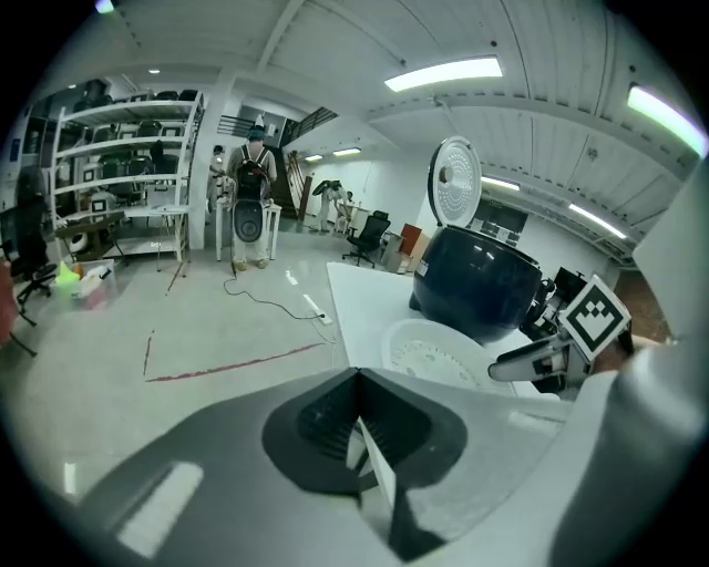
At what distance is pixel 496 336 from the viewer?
27.2 centimetres

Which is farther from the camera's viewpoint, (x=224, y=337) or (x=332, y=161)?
(x=332, y=161)

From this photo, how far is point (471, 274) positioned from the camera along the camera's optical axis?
0.260 metres

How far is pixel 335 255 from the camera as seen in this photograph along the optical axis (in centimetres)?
321.1

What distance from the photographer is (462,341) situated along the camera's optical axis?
0.260 meters

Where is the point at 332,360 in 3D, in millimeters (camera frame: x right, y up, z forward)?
(-156, -503, 1069)

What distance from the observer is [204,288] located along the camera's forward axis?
49.35 inches

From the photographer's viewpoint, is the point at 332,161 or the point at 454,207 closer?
the point at 454,207

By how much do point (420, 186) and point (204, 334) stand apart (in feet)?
13.261

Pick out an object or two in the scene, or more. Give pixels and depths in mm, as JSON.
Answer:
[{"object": "tray", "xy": [443, 360], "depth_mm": 249}]

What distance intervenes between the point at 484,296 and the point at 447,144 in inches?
14.05

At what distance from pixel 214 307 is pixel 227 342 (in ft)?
1.407

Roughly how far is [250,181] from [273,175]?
246 mm

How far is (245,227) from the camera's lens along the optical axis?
4.956 ft

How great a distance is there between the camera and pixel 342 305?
34.0 cm

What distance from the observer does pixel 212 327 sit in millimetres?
955

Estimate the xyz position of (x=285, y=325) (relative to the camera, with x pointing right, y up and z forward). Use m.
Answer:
(-0.553, -0.305, 1.233)

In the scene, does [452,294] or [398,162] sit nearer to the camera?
[452,294]
